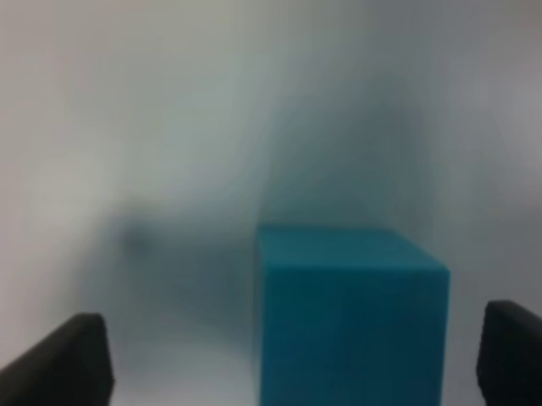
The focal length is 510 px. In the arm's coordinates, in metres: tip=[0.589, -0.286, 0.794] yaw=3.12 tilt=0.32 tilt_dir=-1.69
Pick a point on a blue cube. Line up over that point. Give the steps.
Blue cube: at (351, 312)
Spot straight below the gripper: (283, 332)
Offset right in the image ≈ 0.014 m
Offset up in the image ≈ 0.007 m
Image right, in the arm's axes = (cos(yaw), sin(yaw)) = (cos(3.12), sin(3.12)) = (-1.000, 0.022)
Image up, in the arm's axes = (-sin(yaw), cos(yaw)) = (-0.022, -1.000)
Move = offset right × image right + offset up × image up = 0.014 × (-1.000, 0.022) + 0.007 × (-0.022, -1.000) = (-0.014, -0.007) m
Goal = tip + move = (0.589, -0.286) + (-0.014, -0.007) = (0.575, -0.293) m
Distance to move = √((-0.014)² + (-0.007)²) = 0.016 m
Lined up already (within 0.02 m)? 0.016 < 0.02, so yes
